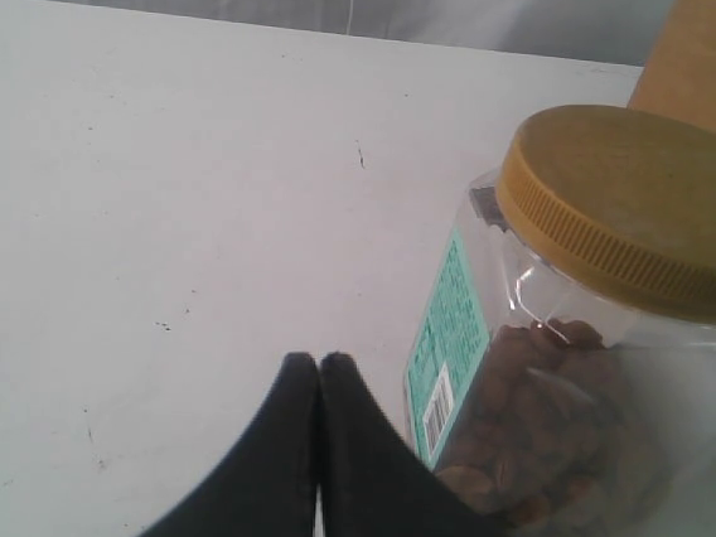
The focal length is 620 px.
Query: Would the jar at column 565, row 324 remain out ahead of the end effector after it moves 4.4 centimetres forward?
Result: yes
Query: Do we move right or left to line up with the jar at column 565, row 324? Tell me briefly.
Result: Horizontally, the jar at column 565, row 324 is offset from the gripper to the right.
